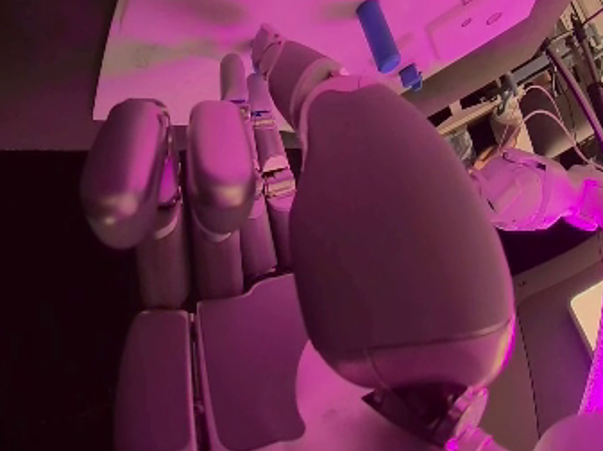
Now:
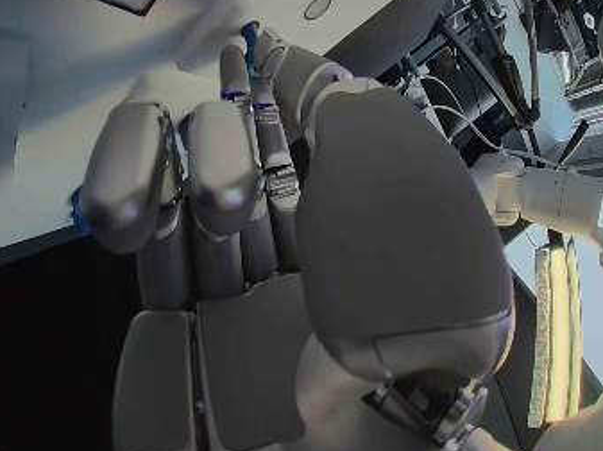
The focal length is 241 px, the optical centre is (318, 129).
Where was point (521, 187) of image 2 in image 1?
[602, 197]
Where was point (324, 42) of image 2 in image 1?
[482, 42]
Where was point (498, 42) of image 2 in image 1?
[596, 71]
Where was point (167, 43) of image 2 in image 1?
[435, 19]
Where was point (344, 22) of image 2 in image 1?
[496, 31]
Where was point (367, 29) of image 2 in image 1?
[502, 39]
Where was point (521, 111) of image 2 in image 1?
out of view
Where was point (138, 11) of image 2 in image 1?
[465, 4]
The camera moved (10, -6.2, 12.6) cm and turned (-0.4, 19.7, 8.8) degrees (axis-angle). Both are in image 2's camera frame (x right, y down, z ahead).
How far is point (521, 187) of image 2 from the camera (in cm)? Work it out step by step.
In image 1: (602, 197)
Lens distortion: too large to triangulate
Depth by eye: about 36.3 cm
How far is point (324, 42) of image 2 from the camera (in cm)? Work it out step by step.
In image 1: (482, 42)
Lens distortion: too large to triangulate
Depth by eye: about 22.7 cm
